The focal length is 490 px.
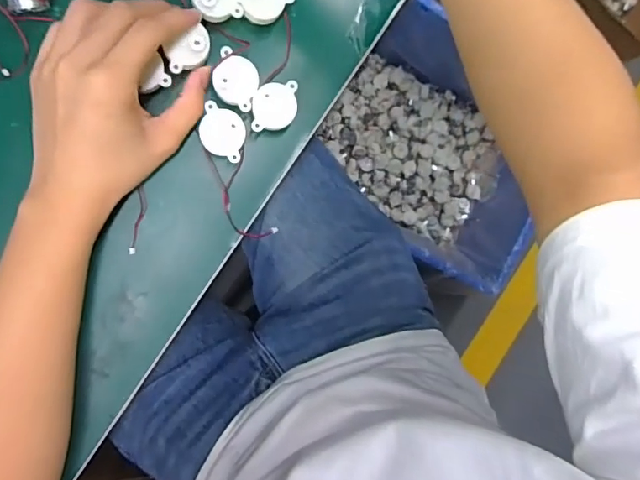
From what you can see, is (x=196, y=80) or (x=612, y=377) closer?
(x=612, y=377)

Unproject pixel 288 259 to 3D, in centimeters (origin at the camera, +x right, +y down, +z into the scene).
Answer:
(-3.7, 2.3, 57.3)

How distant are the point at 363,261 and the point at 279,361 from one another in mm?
147

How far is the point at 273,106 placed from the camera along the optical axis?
352mm

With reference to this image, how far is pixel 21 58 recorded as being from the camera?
0.34 m

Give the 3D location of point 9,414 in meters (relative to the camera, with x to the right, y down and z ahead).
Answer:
(-0.192, 0.108, 0.301)

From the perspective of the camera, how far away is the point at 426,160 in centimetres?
108.1

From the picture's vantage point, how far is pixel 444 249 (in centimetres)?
111.1

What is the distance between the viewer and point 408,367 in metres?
0.53

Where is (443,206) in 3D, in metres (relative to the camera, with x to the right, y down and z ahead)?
(0.281, -0.077, 1.103)

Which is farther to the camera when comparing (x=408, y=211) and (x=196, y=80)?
(x=408, y=211)

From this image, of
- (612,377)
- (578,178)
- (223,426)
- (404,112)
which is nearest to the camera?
(612,377)

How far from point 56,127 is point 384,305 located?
0.38 metres

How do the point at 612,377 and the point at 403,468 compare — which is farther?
the point at 403,468

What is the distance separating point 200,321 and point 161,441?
14.1cm

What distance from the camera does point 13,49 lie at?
334 millimetres

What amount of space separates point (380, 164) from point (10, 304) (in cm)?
86.4

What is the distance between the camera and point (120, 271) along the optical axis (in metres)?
0.36

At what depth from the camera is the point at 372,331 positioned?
562 millimetres

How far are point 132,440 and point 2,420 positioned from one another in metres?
0.31

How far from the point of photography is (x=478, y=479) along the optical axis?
0.907 ft

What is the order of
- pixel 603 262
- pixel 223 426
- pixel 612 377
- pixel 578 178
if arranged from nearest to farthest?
pixel 612 377 < pixel 603 262 < pixel 578 178 < pixel 223 426

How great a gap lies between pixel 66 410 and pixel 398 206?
858 mm
